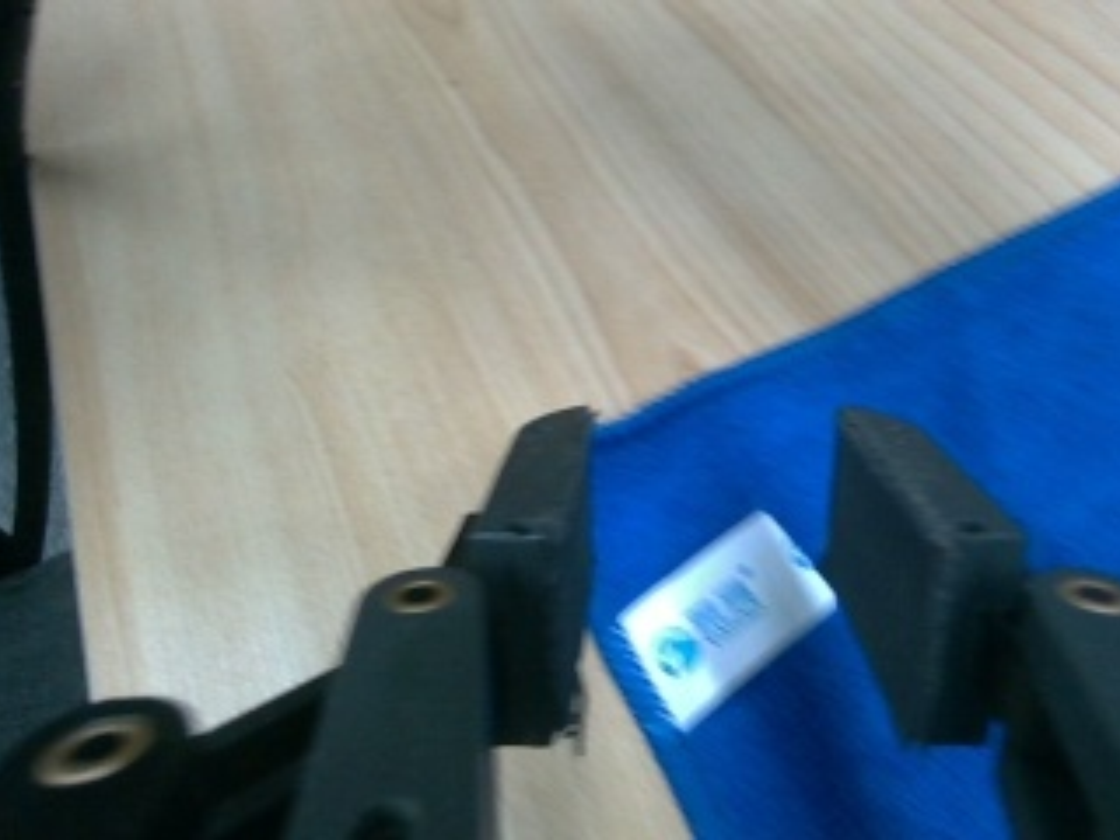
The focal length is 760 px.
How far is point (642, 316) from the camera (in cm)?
17.0
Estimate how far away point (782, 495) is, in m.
0.143
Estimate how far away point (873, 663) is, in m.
0.085
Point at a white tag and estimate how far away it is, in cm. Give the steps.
Location: (747, 596)
Endpoints: (648, 676), (798, 556)
Size in pixels = sqrt((798 - 648)^2 + (676 - 556)^2) = 192 px
Actual size ≈ 3.4 cm
Distance = focal length * actual size / size in pixels = 760 * 3.4 / 192 = 13.5 cm
